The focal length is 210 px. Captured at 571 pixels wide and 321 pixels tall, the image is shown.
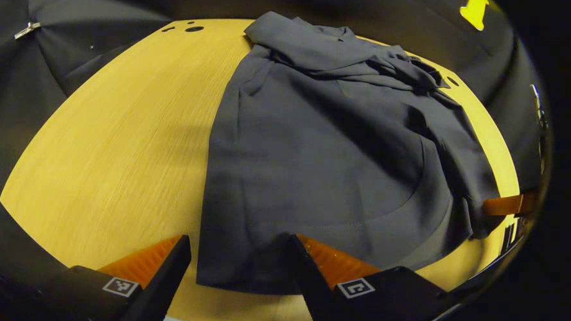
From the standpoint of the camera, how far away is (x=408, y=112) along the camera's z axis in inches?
9.84

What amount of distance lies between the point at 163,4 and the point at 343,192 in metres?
0.739

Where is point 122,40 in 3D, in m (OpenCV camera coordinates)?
(-0.514, -0.458, 0.404)

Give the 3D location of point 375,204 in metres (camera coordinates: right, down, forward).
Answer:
(0.088, 0.048, 0.181)

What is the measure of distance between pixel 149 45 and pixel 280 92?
39.3cm

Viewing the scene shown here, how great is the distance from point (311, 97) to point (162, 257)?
248mm

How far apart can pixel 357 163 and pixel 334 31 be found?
1.612 feet

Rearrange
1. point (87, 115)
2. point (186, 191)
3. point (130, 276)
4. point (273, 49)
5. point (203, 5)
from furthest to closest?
point (203, 5)
point (273, 49)
point (87, 115)
point (186, 191)
point (130, 276)

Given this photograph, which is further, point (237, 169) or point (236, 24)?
point (236, 24)

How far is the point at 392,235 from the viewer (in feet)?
0.530

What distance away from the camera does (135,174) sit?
6.34 inches

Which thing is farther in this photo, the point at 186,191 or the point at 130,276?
the point at 186,191

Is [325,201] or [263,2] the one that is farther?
[263,2]

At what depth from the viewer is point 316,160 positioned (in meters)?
0.203

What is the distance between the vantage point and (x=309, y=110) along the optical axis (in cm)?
24.3

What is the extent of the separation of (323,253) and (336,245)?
0.141ft

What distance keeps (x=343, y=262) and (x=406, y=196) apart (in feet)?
0.424

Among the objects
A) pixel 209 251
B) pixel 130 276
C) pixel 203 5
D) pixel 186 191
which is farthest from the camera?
pixel 203 5

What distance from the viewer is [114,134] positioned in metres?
0.183

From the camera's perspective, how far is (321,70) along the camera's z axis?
285 mm

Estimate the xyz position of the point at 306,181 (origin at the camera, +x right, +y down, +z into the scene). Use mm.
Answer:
(19, 22, 188)

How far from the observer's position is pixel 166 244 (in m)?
0.107

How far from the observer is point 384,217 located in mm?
173
